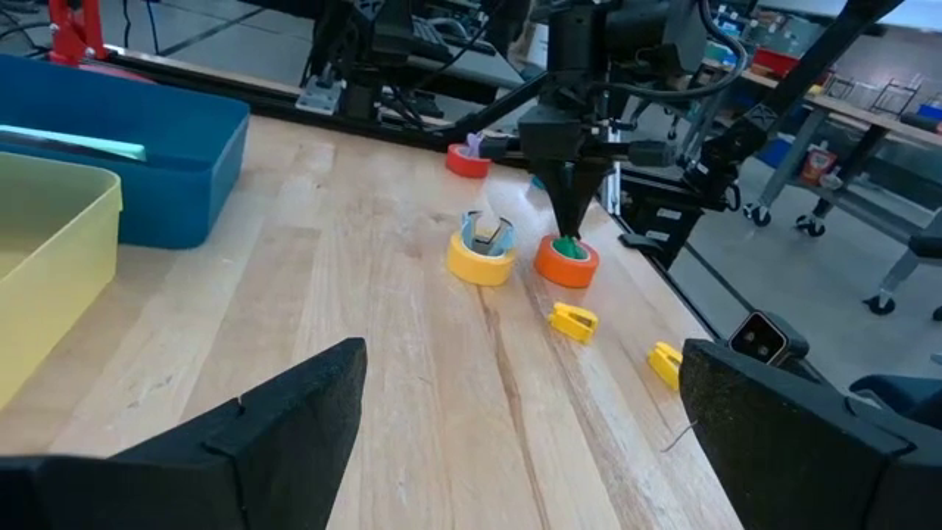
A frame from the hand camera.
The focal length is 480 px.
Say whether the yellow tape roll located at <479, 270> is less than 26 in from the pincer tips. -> Yep
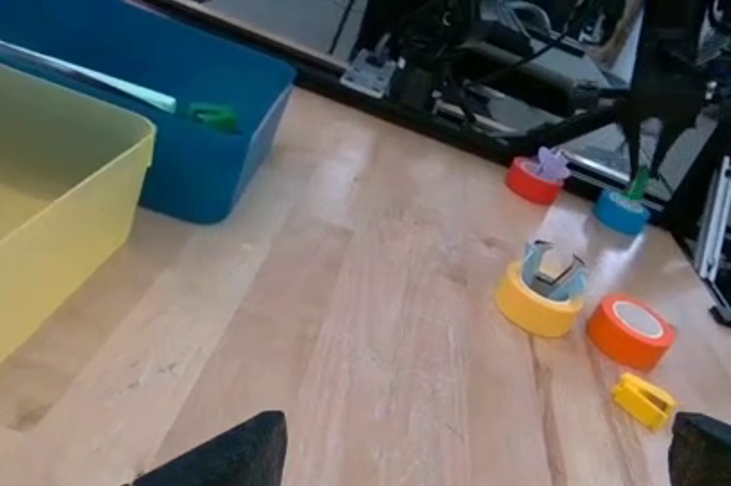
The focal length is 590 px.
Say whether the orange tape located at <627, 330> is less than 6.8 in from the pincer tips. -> Nope
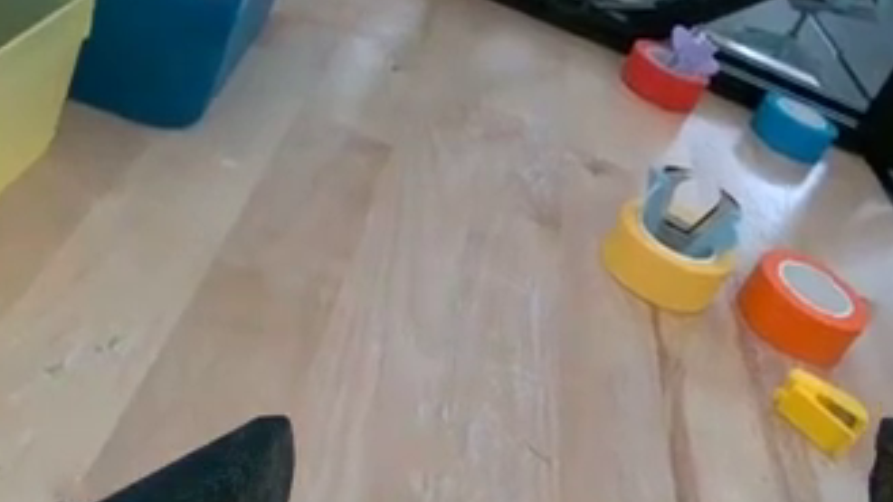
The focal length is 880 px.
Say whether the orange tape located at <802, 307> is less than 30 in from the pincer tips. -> Yep
